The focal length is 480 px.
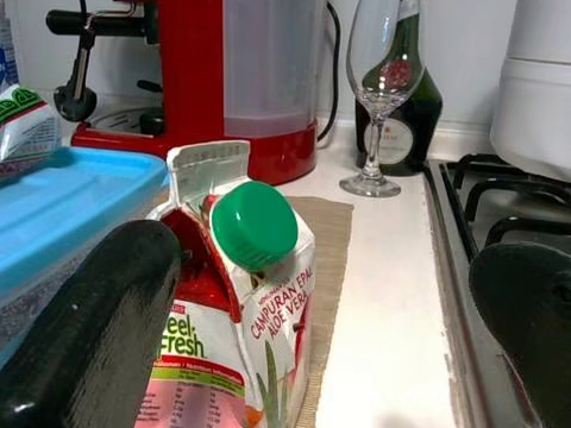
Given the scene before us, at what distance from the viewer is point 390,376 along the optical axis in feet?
0.726

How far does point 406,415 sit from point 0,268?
16.0cm

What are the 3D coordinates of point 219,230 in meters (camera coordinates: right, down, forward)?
(-0.020, 0.005, 0.144)

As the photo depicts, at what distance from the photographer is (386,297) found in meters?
0.289

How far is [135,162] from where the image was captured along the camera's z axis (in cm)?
25.4

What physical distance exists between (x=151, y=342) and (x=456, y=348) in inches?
7.68

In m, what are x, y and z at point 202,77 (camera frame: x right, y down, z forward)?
(-0.077, -0.126, 0.444)

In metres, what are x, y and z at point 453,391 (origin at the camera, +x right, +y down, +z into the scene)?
(0.075, 0.079, 0.212)

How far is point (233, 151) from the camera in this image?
0.566 feet

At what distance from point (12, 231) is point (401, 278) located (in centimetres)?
22.5

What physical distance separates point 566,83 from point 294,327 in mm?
334

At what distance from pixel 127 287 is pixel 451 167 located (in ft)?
1.704

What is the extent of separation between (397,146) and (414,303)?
0.265 m

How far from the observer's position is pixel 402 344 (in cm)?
24.5

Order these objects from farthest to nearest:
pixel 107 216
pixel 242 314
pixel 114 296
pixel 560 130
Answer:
pixel 560 130, pixel 107 216, pixel 242 314, pixel 114 296

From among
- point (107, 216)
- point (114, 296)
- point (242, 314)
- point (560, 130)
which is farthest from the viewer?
point (560, 130)

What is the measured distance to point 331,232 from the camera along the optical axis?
1.262ft

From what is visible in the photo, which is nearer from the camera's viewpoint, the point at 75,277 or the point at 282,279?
the point at 75,277

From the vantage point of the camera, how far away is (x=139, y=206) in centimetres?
21.3

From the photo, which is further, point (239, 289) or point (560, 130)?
point (560, 130)

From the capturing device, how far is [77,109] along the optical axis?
0.537 m

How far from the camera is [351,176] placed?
0.524 meters

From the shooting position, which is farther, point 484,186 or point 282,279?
point 484,186
